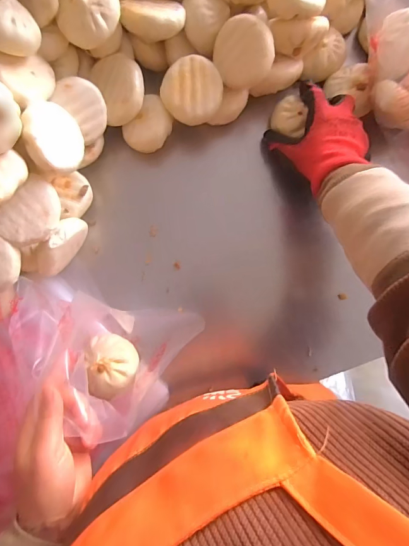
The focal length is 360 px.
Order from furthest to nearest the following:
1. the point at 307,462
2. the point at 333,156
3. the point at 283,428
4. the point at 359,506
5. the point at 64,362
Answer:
the point at 333,156 > the point at 64,362 > the point at 283,428 > the point at 307,462 > the point at 359,506

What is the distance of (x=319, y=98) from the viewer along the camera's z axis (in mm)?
456

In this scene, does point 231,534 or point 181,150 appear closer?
point 231,534

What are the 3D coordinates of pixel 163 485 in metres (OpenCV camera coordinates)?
(-0.026, 0.129, 0.223)

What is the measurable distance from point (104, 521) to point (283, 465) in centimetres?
11.5

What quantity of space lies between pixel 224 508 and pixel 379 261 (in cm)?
24.7

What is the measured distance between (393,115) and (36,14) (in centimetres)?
42.5

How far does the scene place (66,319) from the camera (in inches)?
13.82

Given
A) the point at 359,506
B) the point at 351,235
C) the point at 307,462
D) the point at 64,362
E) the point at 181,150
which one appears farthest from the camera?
the point at 181,150

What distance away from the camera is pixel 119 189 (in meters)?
0.553

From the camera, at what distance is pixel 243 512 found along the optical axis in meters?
0.191

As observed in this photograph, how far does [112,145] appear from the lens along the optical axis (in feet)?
1.726

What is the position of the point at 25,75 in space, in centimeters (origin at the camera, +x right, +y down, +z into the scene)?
(-19.7, -21.7, 37.3)

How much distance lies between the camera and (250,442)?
0.222 metres

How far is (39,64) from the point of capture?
1.273 feet

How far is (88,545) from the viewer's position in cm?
21.1

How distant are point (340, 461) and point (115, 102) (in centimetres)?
44.6

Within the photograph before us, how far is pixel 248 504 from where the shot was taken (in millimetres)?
194

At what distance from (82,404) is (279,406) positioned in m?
0.176

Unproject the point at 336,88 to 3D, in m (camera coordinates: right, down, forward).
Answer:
(0.176, -0.250, 0.502)

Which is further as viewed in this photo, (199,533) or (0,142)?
(0,142)

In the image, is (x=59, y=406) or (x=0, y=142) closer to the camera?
(x=59, y=406)

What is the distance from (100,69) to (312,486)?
1.637ft
